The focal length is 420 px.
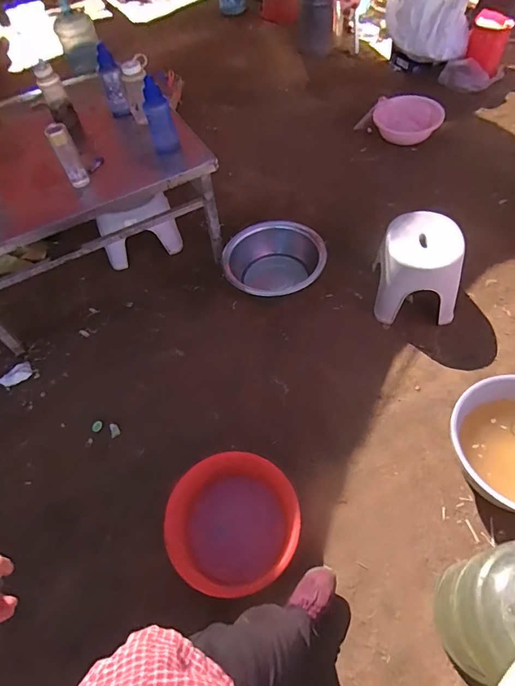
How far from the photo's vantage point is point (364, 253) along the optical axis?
6.310 feet

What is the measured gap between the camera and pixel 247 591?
113.0cm

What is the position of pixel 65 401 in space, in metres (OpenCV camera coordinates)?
(-0.743, 0.224, 1.625)

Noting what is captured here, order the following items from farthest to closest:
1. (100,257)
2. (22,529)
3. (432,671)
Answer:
(100,257) → (22,529) → (432,671)

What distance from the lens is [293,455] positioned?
1.420 meters

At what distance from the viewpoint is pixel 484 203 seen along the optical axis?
213.2 centimetres

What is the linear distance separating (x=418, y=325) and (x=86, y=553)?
1.433m

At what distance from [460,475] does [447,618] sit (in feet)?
1.550

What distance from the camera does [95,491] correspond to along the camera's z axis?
1.431m

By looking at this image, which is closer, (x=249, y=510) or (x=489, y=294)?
(x=249, y=510)

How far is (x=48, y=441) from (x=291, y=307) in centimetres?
106.6

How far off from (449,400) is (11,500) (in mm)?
1549

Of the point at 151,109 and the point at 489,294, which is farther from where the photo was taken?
the point at 489,294

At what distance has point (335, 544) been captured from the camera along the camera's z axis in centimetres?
124.5

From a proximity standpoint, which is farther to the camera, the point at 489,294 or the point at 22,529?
the point at 489,294

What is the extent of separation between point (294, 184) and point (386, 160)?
0.568m

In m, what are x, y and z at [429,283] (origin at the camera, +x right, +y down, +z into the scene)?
(0.628, -0.216, 1.535)

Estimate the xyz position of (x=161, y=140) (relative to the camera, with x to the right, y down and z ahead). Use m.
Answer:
(-0.348, -0.730, 1.519)

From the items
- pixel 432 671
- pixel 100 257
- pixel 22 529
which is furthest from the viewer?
pixel 100 257

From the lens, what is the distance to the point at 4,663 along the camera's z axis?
1.138 m

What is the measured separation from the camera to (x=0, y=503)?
4.695ft

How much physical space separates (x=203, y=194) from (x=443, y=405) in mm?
1184

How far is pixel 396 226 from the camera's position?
1596 millimetres
